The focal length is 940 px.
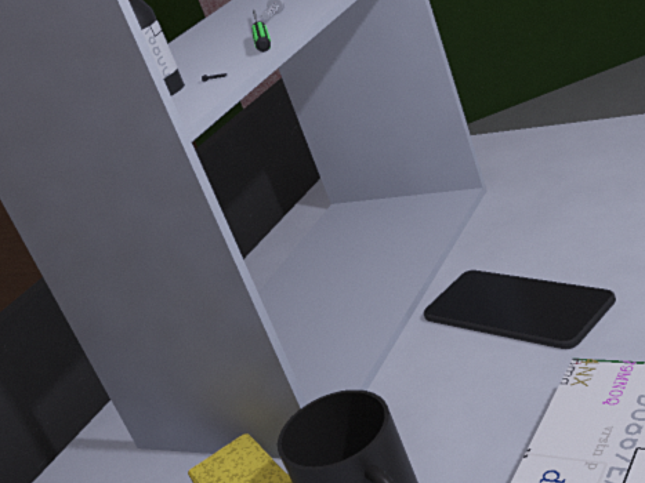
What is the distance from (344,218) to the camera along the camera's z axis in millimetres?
1085

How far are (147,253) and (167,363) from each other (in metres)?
0.108

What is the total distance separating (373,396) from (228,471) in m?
0.144

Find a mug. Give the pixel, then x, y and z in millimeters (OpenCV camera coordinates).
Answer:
(357,480), at (22, 151, 590)

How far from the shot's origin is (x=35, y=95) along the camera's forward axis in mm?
646

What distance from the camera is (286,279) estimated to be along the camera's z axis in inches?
39.41

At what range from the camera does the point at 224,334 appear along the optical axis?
697mm

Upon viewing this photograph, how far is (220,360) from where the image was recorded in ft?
2.347

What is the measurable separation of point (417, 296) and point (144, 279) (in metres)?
0.287

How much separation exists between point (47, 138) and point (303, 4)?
0.288 meters

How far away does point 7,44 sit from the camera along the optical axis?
63.1 cm

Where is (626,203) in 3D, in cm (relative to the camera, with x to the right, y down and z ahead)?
(29.5, -3.7, 91.0)

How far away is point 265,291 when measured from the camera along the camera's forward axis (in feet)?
3.257

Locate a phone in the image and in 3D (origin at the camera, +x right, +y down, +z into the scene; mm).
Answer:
[521, 308], at (170, 57, 801)

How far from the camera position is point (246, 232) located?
1172 mm

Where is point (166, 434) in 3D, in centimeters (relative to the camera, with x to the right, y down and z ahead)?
(-13.3, 16.5, 80.1)
